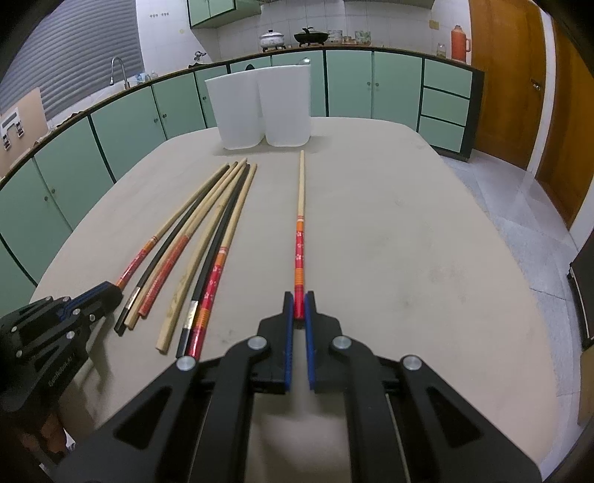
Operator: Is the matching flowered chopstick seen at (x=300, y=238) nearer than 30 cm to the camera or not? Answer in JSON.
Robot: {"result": true}
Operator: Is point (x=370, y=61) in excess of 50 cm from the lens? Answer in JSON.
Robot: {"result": true}
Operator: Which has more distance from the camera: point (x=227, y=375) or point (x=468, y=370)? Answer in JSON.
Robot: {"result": "point (x=468, y=370)"}
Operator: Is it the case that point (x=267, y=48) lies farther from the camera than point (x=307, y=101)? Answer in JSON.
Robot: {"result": true}
